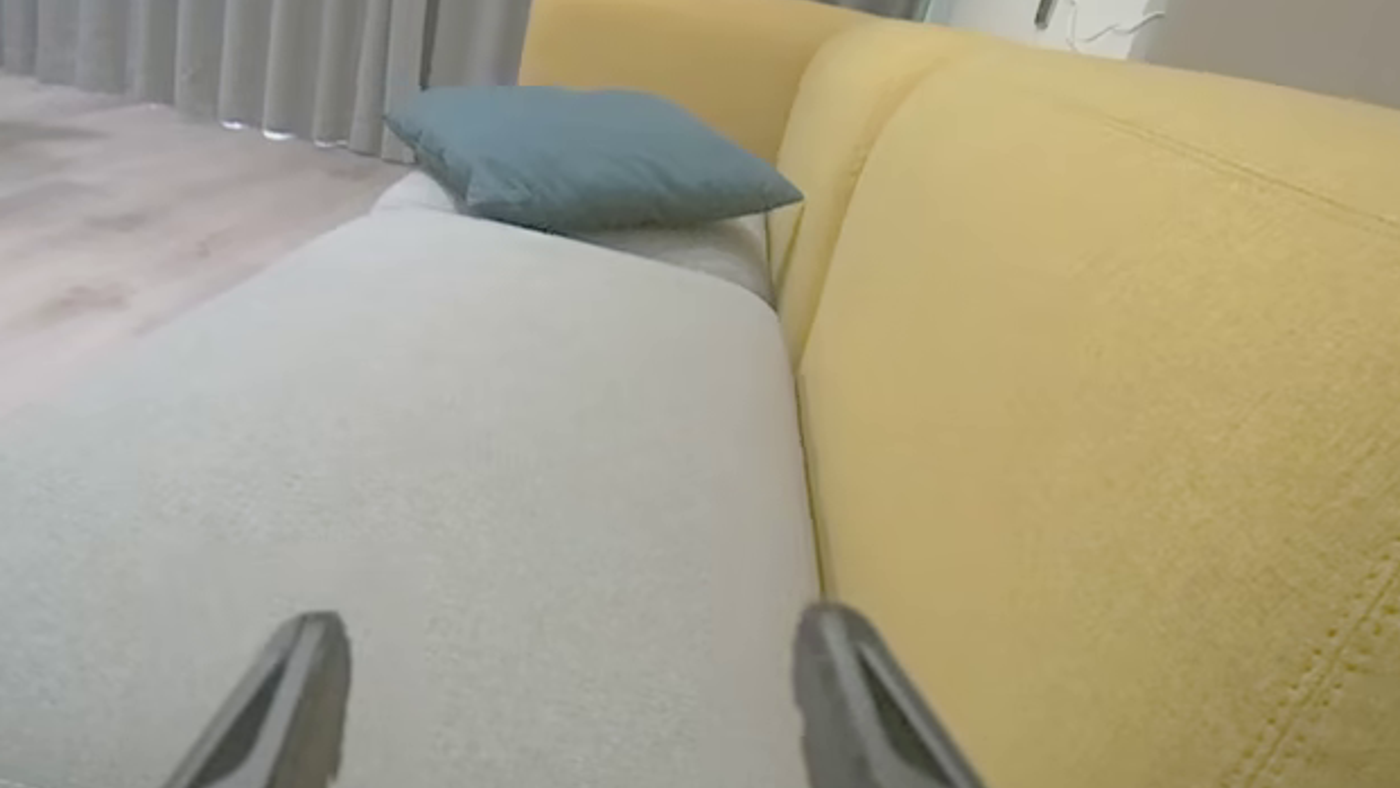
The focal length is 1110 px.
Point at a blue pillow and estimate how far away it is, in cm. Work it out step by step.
Pixel: (558, 156)
Edges: (421, 159), (759, 159)
Apparent size = 759 - 421 = 338 px
Physical size ≈ 45.9 cm
Distance from the camera = focal length × physical size / apparent size = 1110 × 45.9 / 338 = 150.7 cm
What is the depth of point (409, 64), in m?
3.34
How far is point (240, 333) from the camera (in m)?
0.86
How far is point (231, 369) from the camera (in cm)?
78.4
